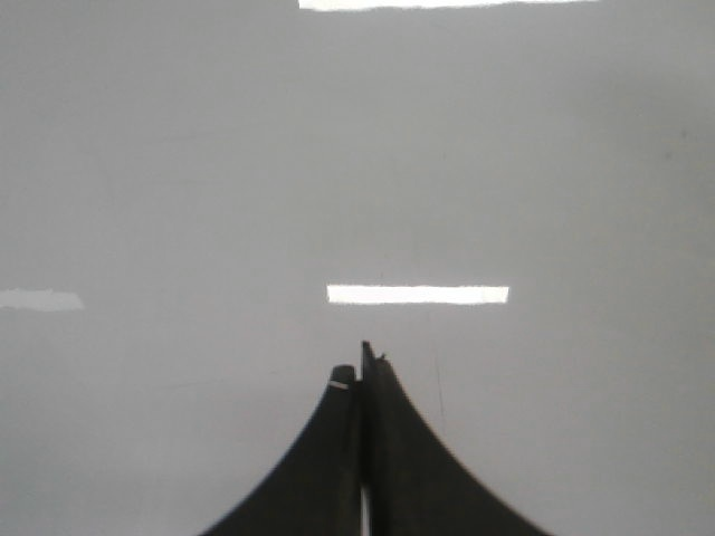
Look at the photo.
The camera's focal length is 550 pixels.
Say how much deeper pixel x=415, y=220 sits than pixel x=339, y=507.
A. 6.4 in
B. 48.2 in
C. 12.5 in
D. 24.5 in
C. 12.5 in
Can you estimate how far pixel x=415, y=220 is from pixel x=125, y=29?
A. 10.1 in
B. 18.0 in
A. 10.1 in
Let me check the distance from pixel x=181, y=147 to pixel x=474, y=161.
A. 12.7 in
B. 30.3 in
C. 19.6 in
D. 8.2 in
D. 8.2 in
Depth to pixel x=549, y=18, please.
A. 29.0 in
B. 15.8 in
B. 15.8 in
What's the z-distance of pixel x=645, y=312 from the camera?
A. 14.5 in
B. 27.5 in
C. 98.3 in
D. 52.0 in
A. 14.5 in
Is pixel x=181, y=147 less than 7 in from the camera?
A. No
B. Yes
A. No
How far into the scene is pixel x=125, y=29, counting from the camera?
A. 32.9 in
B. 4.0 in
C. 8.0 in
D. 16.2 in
D. 16.2 in
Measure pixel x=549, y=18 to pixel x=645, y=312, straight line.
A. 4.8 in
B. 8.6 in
B. 8.6 in
